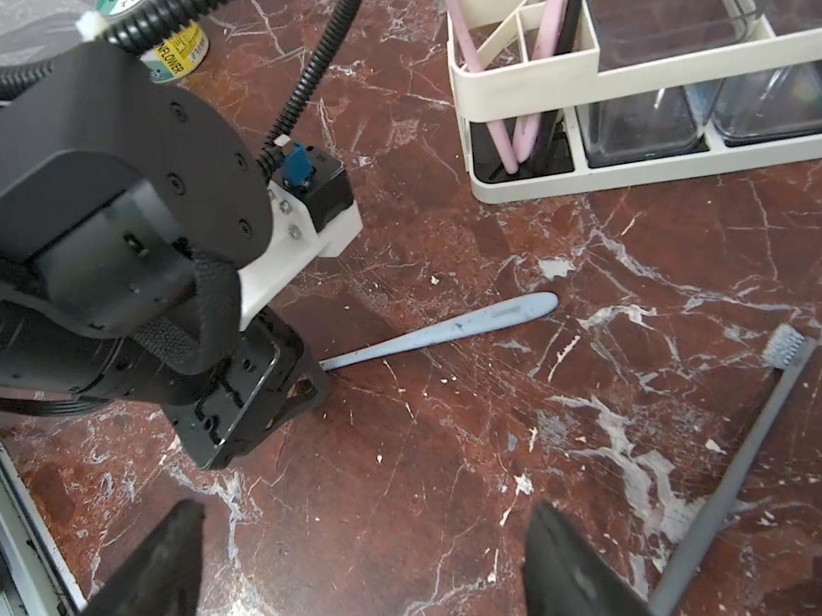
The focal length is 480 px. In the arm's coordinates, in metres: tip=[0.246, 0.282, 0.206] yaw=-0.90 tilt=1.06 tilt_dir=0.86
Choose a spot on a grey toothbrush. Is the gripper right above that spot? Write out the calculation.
Grey toothbrush: pixel (790, 349)
Spot straight below the gripper: (476, 554)
Error right in the picture ~ 0.170 m
Error up in the picture ~ 0.086 m
Picture right, in the arm's axes = (cos(yaw), sin(yaw)) = (cos(-0.90), sin(-0.90)) = (0.622, -0.783)
Picture up, in the arm's axes = (-sin(yaw), cos(yaw)) = (0.783, 0.622)
Move = error right * picture right + error up * picture up = 0.170 * (0.622, -0.783) + 0.086 * (0.783, 0.622) = (0.173, -0.080) m
Target = tip + move = (0.246, 0.282) + (0.173, -0.080) = (0.419, 0.202) m
Length of the move = sqrt(0.173**2 + (-0.080)**2) = 0.191 m
Lined up (within 0.02 m)? 0.191 >= 0.02, so no
